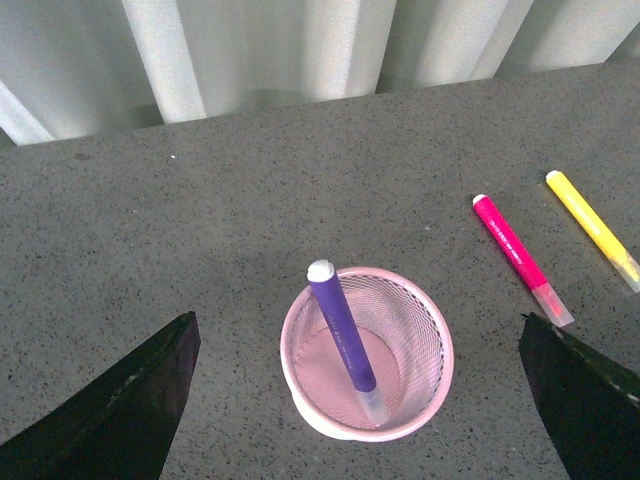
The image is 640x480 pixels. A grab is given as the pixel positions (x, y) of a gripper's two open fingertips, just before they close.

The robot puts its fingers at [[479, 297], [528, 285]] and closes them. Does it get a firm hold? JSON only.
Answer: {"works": false, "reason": "finger_hits_object"}

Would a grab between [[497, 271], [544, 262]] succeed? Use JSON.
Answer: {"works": true}

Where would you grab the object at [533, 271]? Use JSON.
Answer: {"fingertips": [[492, 260], [529, 245]]}

